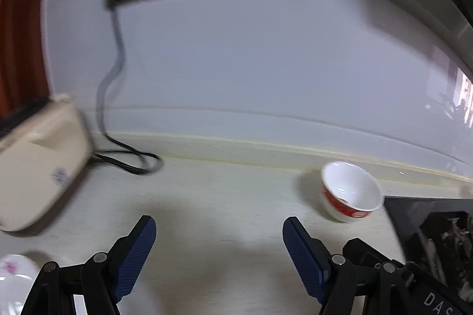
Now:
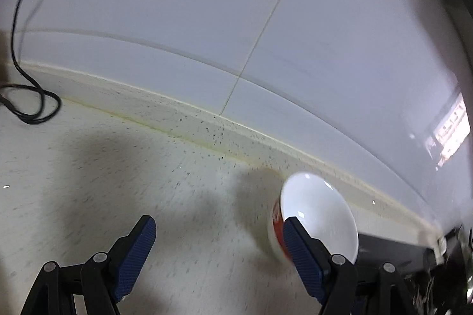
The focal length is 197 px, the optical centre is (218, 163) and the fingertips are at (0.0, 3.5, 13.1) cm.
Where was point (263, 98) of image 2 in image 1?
[297, 125]
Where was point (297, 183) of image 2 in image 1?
[330, 170]
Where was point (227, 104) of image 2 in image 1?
[277, 136]
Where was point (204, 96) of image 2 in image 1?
[261, 134]
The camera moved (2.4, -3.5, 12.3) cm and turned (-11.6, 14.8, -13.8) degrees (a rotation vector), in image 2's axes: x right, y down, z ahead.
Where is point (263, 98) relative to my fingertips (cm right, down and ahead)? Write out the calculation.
Same point in image 1: (297, 125)
Lens distortion: small
With the camera's turn undone = (297, 125) rotated by (11.6, -14.8, 13.8) degrees = (256, 100)
Parallax in x = 256 − 263 = -7 px, too small to triangulate
Depth by eye ≈ 20.3 cm
Right of the camera ≈ 4.9 cm
Down from the camera ≈ -7.2 cm
From the fingertips = (right, down, depth) − fingertips = (4.9, -7.2, 20.3) − (0.0, 3.5, 13.1) = (4.9, -10.7, 7.2) cm
Would closing now pinch that exact spot? no
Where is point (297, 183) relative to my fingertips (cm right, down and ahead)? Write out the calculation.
Same point in image 1: (330, 170)
Lens distortion: too large to triangulate
Depth by eye ≈ 17.4 cm
Right of the camera ≈ 7.4 cm
Down from the camera ≈ 1.8 cm
From the fingertips = (right, down, depth) − fingertips = (7.4, 1.8, 17.4) − (0.0, 3.5, 13.1) = (7.4, -1.7, 4.3) cm
Would closing now pinch that exact spot? no
